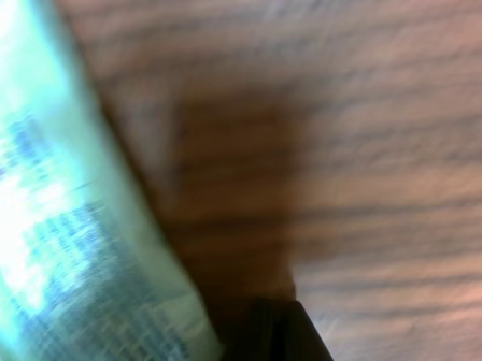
L/R offset to the green packet from the tips? (in mm)
Answer:
48 to the left
How big a vertical shift, in the gripper's frame, aims the gripper at the green packet? (in mm)
Answer:
12 up
